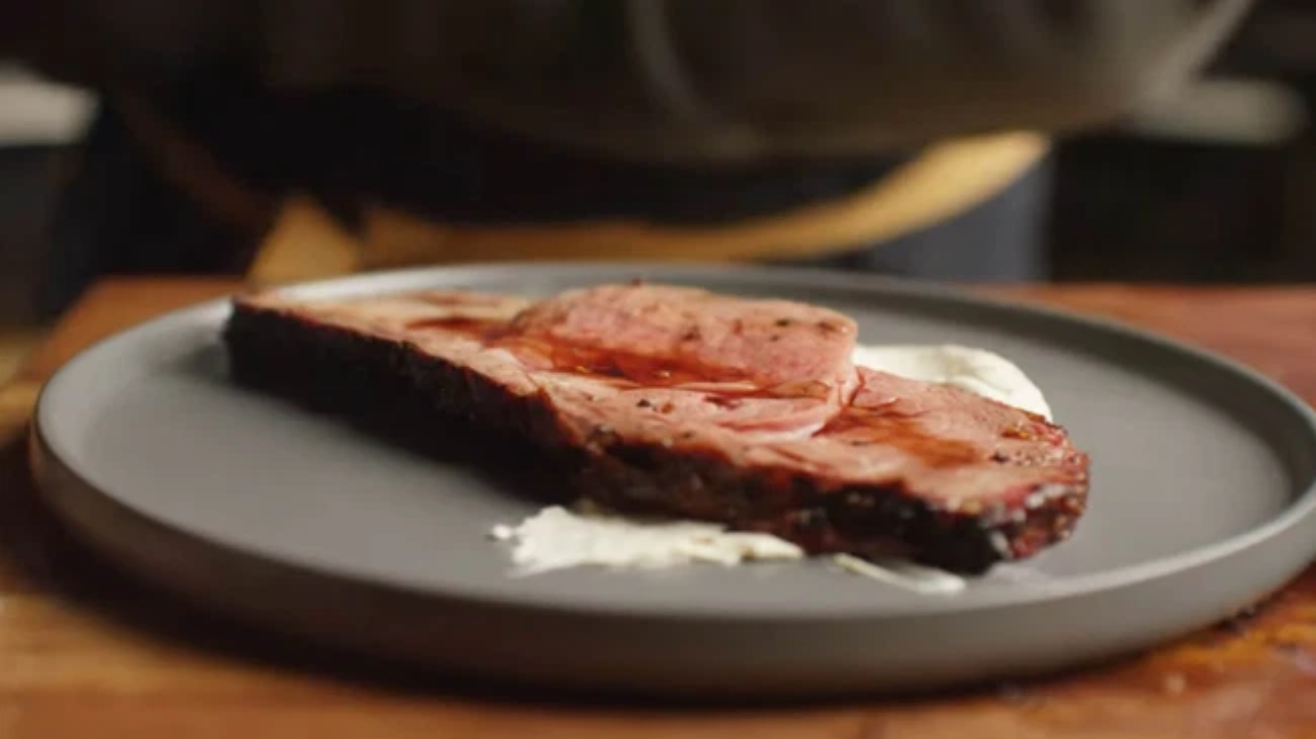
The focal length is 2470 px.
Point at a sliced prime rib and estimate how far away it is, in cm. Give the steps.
Location: (693, 412)
Edge pixels: (237, 308), (1082, 497)
Size in the image = √((1082 − 237)² + (497 − 308)²) = 866 px
True size ≈ 18.0 cm
Distance from the camera = focal length × true size / size in the image = 2470 × 18.0 / 866 = 51.3 cm
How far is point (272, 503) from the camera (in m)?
0.498
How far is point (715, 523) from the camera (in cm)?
47.7
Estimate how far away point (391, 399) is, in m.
0.570
